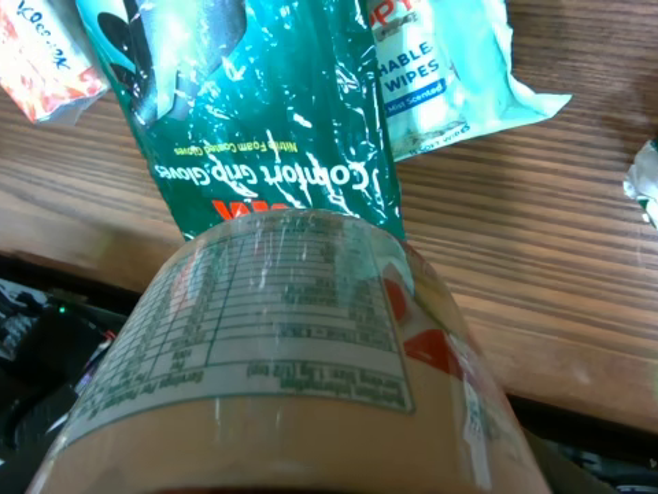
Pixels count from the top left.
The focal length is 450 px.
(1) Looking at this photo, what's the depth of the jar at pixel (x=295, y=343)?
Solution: Depth: 62 millimetres.
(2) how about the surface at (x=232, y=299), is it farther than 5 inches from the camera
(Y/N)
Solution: N
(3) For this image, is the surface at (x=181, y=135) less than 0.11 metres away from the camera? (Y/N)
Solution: N
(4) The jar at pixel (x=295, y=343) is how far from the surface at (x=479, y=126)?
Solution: The distance is about 120 millimetres.
